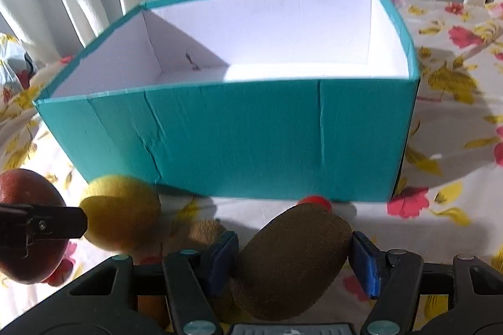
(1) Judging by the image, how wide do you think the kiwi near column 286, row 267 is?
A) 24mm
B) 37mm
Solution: B)
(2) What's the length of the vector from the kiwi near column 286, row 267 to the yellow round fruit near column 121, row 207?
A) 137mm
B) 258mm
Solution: A)
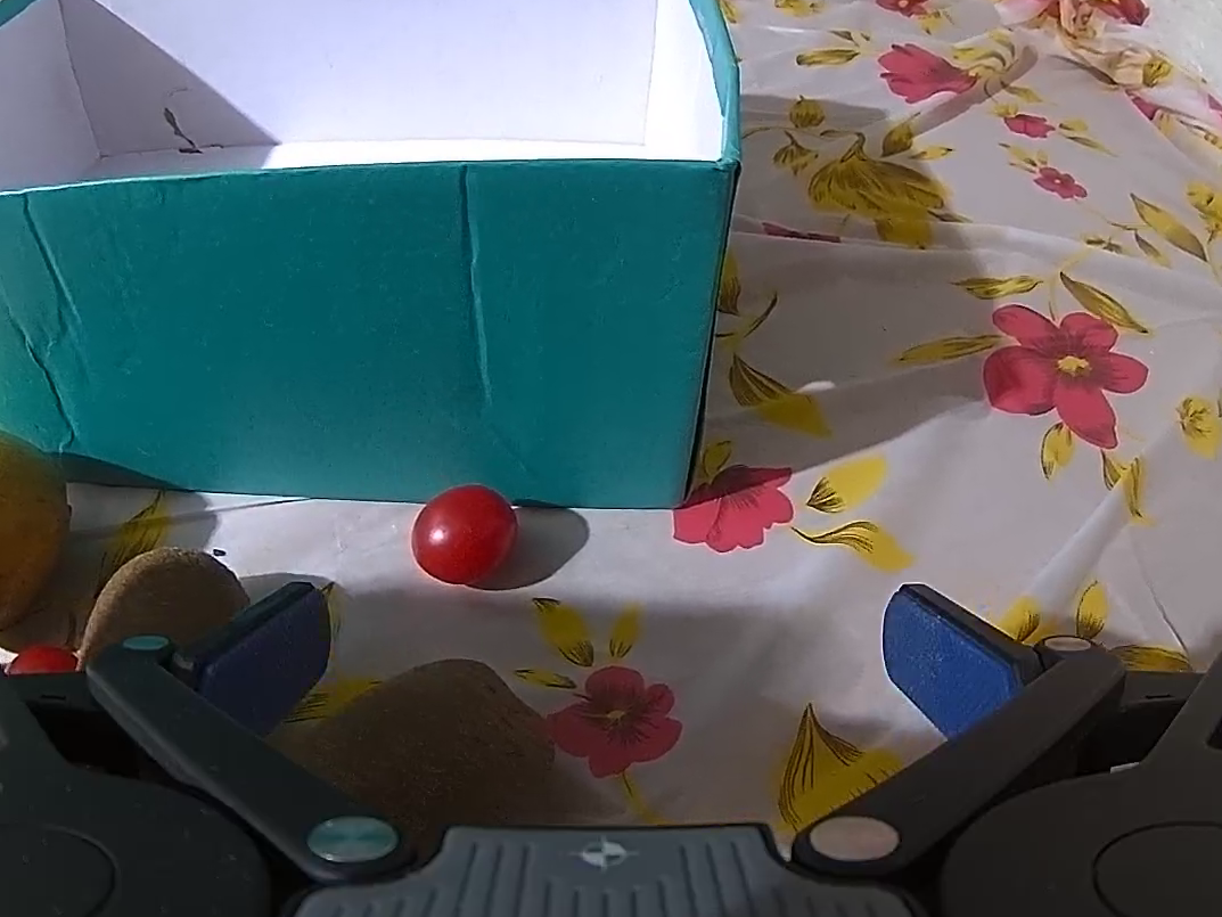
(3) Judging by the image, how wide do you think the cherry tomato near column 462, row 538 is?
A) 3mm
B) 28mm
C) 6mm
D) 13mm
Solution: B)
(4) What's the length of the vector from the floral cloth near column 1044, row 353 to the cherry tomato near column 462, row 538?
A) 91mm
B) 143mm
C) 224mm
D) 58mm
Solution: C)
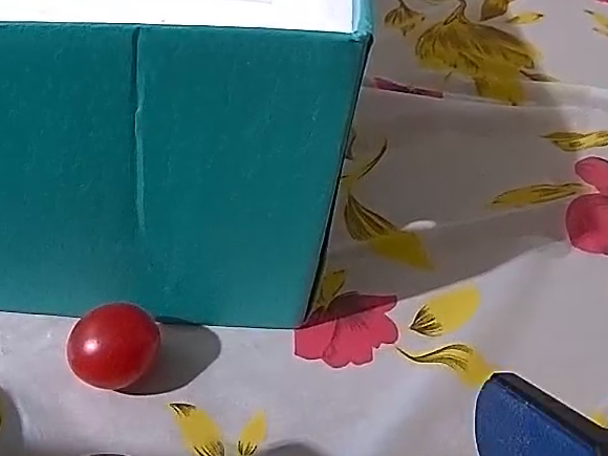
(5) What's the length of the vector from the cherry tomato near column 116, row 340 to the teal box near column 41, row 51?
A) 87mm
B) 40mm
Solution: A)
